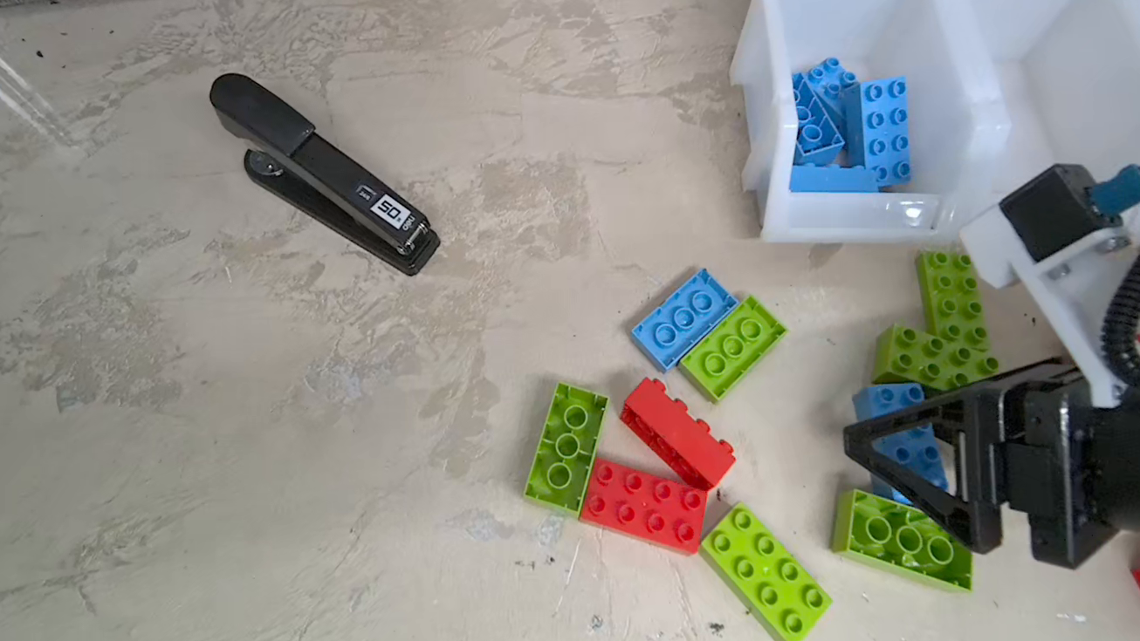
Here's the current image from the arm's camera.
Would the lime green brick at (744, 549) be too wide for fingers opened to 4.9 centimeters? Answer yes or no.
No.
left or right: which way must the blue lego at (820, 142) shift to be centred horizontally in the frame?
Left.
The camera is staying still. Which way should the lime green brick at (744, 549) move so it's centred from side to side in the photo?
Left.
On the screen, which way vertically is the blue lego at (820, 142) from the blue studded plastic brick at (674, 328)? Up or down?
Up.
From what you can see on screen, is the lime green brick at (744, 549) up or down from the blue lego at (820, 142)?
Down.
